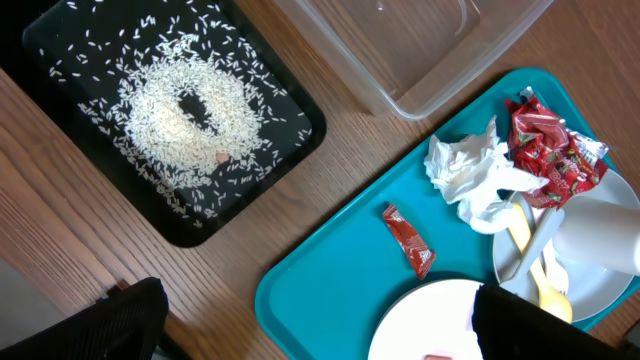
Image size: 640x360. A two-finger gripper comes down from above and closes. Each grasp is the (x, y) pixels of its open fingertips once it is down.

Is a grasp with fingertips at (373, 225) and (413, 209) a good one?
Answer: Yes

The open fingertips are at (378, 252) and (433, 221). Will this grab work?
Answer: Yes

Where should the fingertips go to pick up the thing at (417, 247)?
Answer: [[389, 249], [424, 227]]

